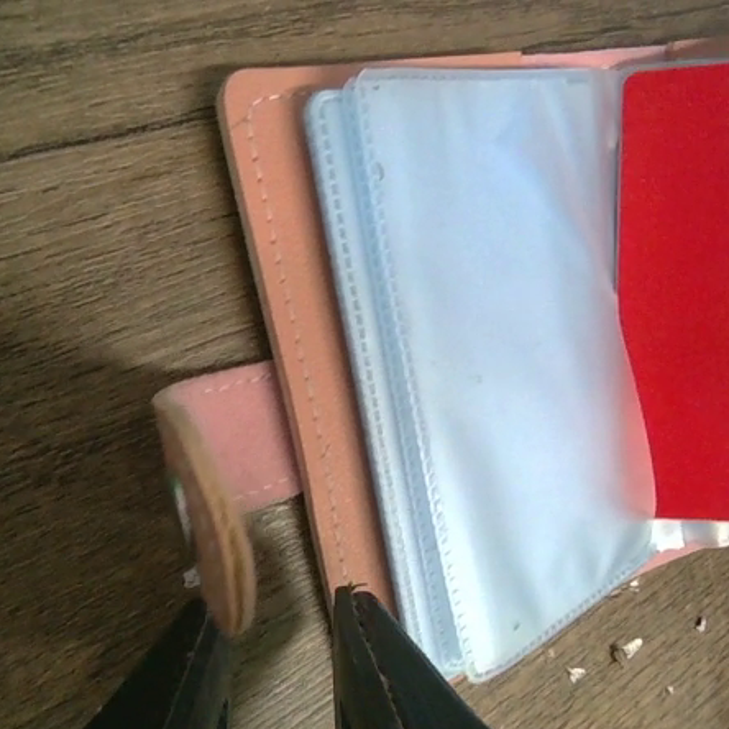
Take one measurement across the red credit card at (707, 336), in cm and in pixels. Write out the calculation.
Real span ≈ 8.5 cm
Endpoints: (707, 66), (707, 518)
Span in pixels = 518 - 66 = 452 px
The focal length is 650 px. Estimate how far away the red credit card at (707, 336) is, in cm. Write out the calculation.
Depth = focal length × real span / span in pixels = 650 × 8.5 / 452 = 12.2 cm
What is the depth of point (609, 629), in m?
0.133
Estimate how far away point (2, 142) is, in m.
0.084
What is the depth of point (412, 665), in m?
0.069
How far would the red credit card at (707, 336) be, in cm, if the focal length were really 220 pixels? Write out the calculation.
Depth = focal length × real span / span in pixels = 220 × 8.5 / 452 = 4.1 cm
